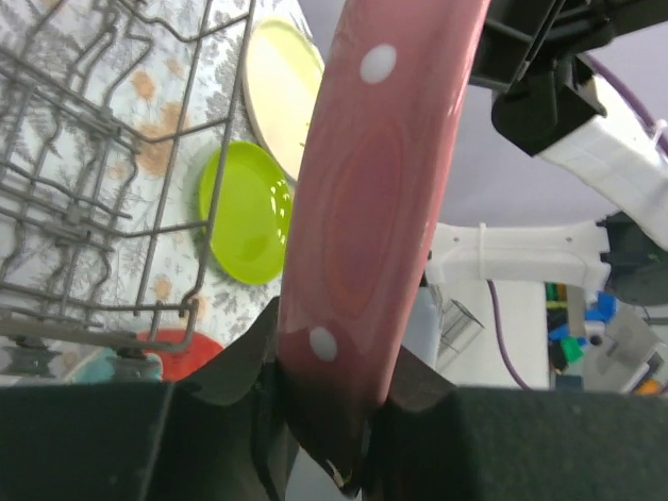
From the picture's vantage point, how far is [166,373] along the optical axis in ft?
1.077

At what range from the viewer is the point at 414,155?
0.070 metres

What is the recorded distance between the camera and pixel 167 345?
238 millimetres

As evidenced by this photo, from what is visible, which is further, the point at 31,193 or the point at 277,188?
the point at 277,188

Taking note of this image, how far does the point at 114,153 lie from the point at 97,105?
1.41 inches

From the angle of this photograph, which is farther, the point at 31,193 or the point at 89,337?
the point at 31,193

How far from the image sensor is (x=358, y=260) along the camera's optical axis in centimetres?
7.6

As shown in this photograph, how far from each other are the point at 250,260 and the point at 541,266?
31.9cm

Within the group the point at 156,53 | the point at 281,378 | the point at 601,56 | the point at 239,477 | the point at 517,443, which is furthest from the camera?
the point at 601,56

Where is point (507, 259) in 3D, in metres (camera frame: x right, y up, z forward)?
(0.196, -0.010, 0.473)

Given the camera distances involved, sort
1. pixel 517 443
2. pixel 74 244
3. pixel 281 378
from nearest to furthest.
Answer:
pixel 517 443 → pixel 281 378 → pixel 74 244

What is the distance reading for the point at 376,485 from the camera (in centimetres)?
7.5

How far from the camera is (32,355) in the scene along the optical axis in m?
0.223

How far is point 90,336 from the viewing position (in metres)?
0.201

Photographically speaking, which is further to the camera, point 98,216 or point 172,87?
point 172,87

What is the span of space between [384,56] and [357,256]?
0.115 ft

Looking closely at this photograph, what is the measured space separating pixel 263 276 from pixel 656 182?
0.369 m

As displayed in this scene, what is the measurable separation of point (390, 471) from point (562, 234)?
476mm

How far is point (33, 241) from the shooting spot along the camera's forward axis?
263 mm

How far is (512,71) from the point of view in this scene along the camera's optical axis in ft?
0.655

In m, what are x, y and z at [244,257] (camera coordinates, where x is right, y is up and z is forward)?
(-0.094, -0.008, 0.437)

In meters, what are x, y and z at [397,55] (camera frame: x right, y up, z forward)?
(0.011, 0.033, 0.071)

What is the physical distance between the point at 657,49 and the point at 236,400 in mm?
729
